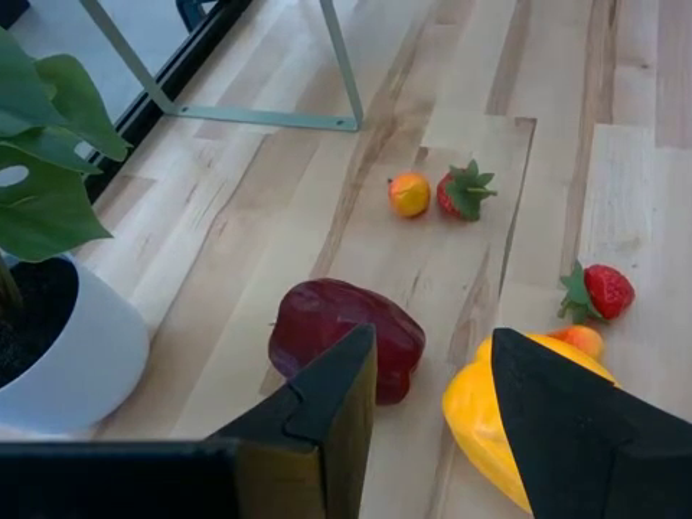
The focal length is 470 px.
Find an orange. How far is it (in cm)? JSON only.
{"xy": [408, 188], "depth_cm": 32.6}
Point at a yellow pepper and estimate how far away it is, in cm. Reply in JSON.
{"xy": [469, 398], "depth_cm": 20.9}
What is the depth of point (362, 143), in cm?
39.3
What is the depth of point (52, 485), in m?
0.035
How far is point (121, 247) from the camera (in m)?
0.375
